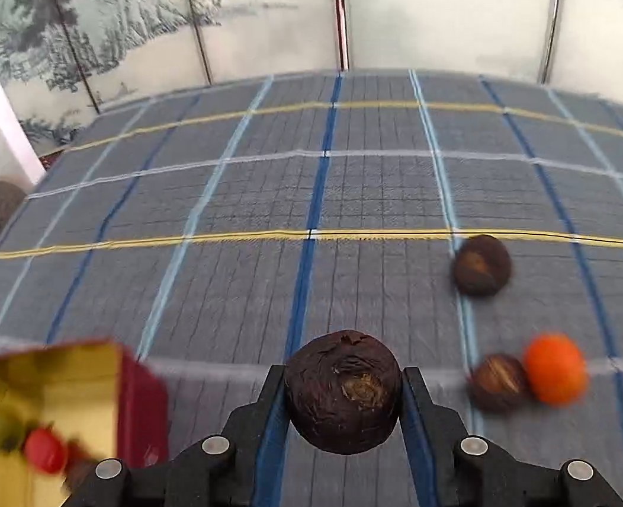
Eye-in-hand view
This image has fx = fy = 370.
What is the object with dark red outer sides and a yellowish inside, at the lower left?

An open box

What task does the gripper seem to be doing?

Picking up a dark, round fruit

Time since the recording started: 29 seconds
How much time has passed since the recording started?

29 seconds

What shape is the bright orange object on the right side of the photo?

It is round, like a ball.

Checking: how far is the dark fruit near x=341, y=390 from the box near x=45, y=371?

roughly 21.3 centimeters

